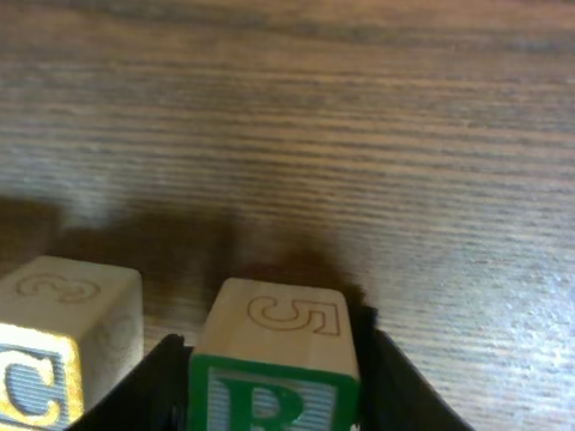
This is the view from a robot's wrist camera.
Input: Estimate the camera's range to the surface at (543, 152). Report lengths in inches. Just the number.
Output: 3.3
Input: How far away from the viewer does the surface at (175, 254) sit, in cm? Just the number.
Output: 9.7
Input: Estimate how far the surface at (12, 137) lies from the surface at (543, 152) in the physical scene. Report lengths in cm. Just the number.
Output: 12.1
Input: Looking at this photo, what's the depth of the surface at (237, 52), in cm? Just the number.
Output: 8.1
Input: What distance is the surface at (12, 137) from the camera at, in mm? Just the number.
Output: 90
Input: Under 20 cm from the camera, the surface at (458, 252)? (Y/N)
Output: Y
